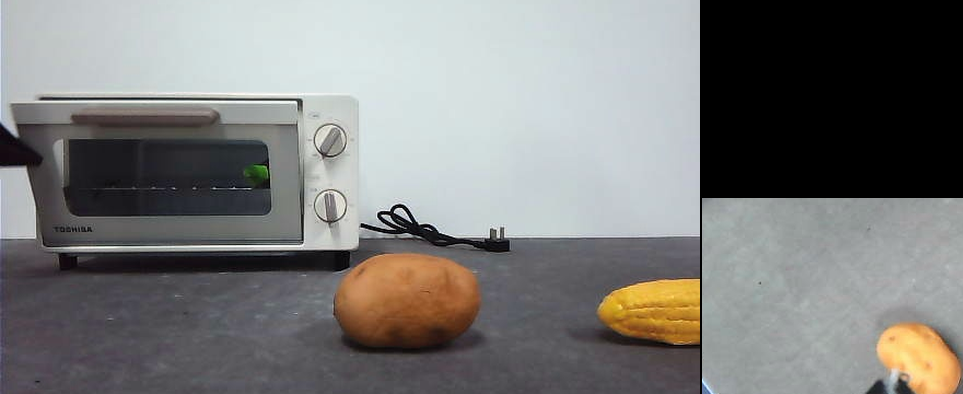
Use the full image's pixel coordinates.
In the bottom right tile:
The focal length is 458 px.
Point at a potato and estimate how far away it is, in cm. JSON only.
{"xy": [919, 361], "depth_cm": 43.7}
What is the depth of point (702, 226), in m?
0.571
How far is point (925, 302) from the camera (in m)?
0.520
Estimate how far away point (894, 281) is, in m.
0.532
